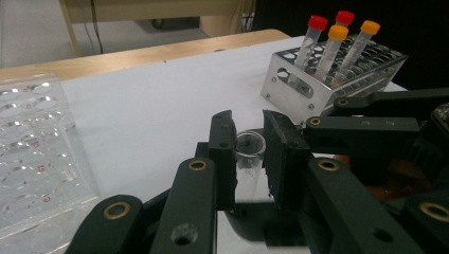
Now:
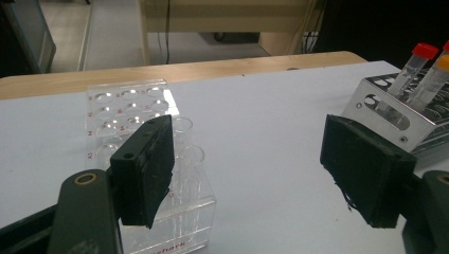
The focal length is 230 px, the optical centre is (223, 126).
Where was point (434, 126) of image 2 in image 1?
[331, 91]
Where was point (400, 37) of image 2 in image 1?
[324, 13]
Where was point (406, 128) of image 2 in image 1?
[311, 96]
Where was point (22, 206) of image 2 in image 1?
out of view
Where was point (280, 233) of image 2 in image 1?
hidden
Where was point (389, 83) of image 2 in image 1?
[296, 55]
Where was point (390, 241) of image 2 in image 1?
hidden
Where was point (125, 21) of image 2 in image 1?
[46, 12]
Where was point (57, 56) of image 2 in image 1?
out of view
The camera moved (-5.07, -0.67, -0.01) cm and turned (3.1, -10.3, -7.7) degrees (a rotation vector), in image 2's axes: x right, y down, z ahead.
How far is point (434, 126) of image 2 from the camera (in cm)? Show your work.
Match in image 1: (331, 91)
Lens distortion: small
Corrected for the turn = (331, 91) rotated by (-3.1, 10.3, 7.7) degrees = (389, 120)
Parallax in x = 389 - 434 = -45 px
Pixels from centre = 389 - 223 = 166 px
Depth = (focal length * move right - pixels from centre * move ahead) / parallax = (230 * (-5.07) - 166 * (-0.01)) / (-45) = (-1166.1 - (-1.66)) / (-45) = -1164.44 / (-45) = 25.9 cm
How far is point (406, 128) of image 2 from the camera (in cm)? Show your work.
Match in image 1: (311, 96)
Lens distortion: small
Corrected for the turn = (311, 96) rotated by (-3.1, 10.3, 7.7) degrees = (365, 122)
Parallax in x = 365 - 406 = -41 px
Pixels from centre = 365 - 223 = 142 px
Depth = (focal length * move right - pixels from centre * move ahead) / parallax = (230 * (-5.07) - 142 * (-0.01)) / (-41) = (-1166.1 - (-1.42)) / (-41) = -1164.68 / (-41) = 28.4 cm
